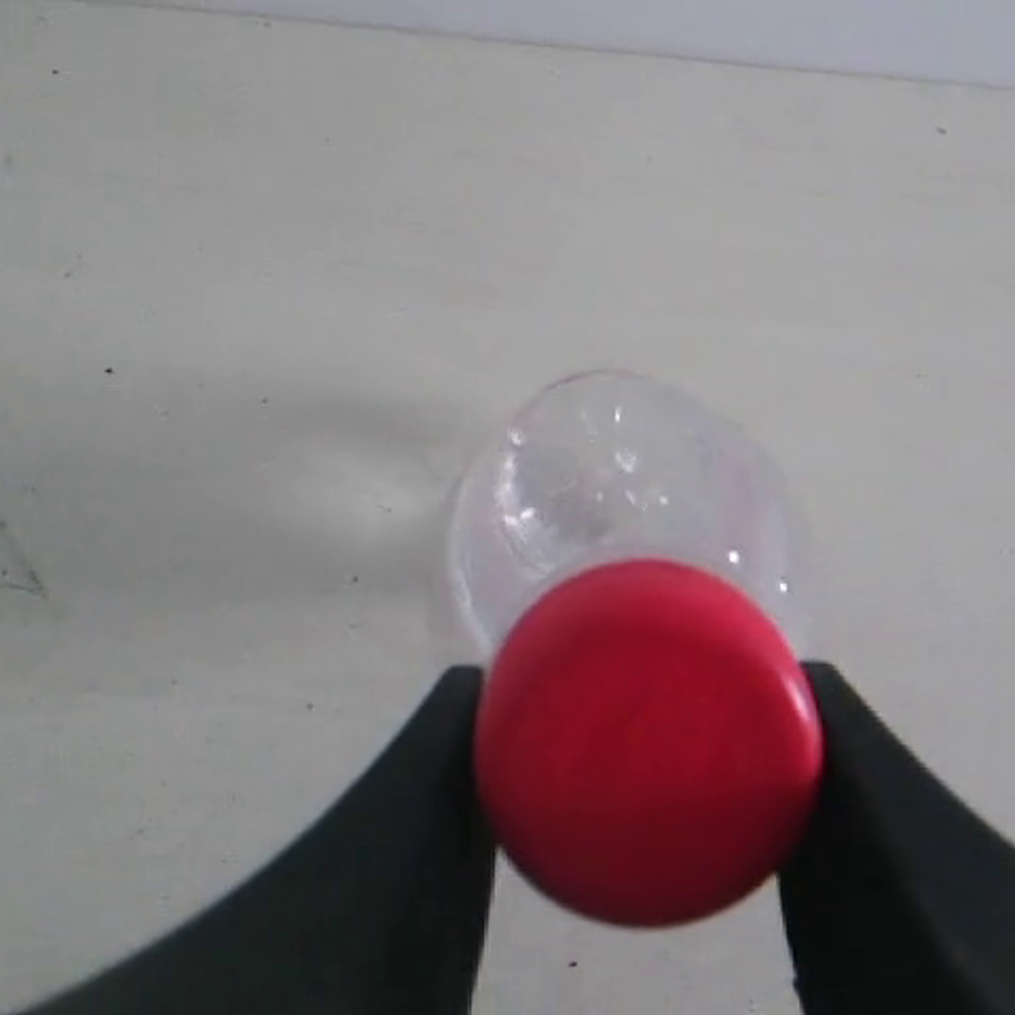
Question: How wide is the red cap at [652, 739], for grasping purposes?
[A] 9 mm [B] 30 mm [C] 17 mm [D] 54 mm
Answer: B

